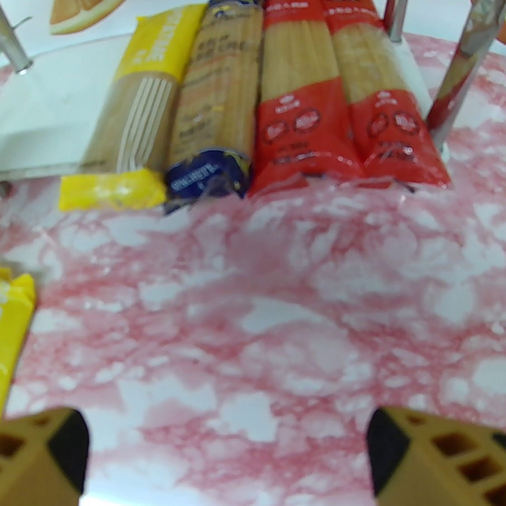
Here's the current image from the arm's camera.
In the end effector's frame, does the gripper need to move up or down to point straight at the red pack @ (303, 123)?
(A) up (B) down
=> (A)
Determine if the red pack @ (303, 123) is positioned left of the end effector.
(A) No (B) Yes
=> (A)
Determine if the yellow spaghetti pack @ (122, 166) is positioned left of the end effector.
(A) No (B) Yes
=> (B)
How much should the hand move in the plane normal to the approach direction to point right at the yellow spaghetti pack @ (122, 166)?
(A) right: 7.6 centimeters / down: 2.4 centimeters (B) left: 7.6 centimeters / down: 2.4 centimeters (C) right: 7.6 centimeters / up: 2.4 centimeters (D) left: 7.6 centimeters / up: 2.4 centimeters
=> (D)
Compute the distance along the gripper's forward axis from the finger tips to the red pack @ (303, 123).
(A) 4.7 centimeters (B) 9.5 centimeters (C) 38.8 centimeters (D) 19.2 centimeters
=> (D)
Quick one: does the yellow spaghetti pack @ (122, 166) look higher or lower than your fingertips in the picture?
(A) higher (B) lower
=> (A)
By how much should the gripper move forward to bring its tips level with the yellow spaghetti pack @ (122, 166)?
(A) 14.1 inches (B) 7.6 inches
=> (B)
